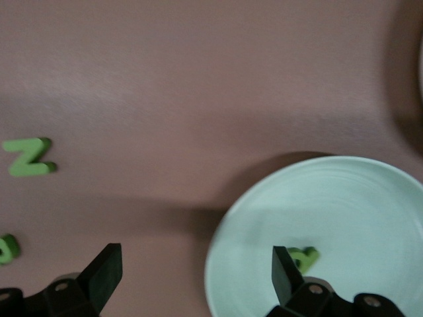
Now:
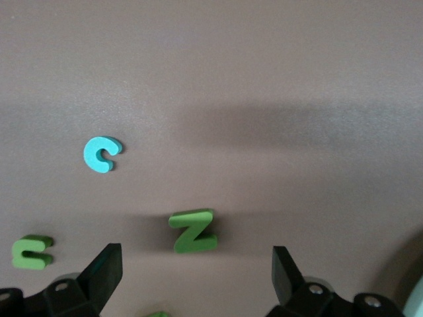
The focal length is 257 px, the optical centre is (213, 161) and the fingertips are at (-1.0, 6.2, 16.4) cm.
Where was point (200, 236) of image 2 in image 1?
[34, 162]
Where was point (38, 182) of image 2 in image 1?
out of view
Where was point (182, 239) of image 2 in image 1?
[17, 162]
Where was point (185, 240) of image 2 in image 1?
[19, 163]
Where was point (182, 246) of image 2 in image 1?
[17, 169]
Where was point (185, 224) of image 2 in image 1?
[18, 148]
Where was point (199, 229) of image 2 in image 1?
[31, 154]
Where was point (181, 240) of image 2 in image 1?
[16, 163]
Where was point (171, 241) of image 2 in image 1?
[7, 164]
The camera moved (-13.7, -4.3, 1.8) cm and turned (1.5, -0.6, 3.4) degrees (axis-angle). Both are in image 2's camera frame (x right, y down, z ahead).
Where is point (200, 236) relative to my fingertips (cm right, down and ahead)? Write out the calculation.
Match in image 1: (34, 162)
Lens distortion: small
Corrected for the turn = (34, 162) rotated by (-1.5, 0.6, -3.4) degrees = (38, 179)
Parallax in x = 38 - 200 = -162 px
Pixels from centre = 38 - 213 = -175 px
Depth = (focal length * move right - pixels from centre * move ahead) / parallax = (257 * (-13.7) - (-175) * 1.8) / (-162) = (-3520.9 - (-315)) / (-162) = -3205.9 / (-162) = 19.8 cm
Right of the camera = (x - centre x) * depth / focal length = (200 - 213) * 19.8 / 257 = -1.0 cm
Down from the camera = (y - centre y) * depth / focal length = (236 - 161) * 19.8 / 257 = 5.8 cm
From the fingertips = (right, down, depth) - fingertips = (-1.0, 5.8, 19.8) - (-1.0, 6.2, 16.4) = (0.0, -0.4, 3.4) cm
If I closed now, would that point be between the fingertips? no
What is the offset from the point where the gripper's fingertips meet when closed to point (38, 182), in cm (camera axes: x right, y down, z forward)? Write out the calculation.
Match in image 1: out of view, so can't triangulate
Estimated depth: about 18.6 cm
Right of the camera: about -12.9 cm
Down from the camera: about 1.6 cm
From the fingertips = (right, down, depth) - fingertips = (-12.9, 1.6, 18.6) - (-1.0, 6.2, 16.4) = (-11.9, -4.6, 2.2) cm
If I closed now, would that point be between the fingertips? no
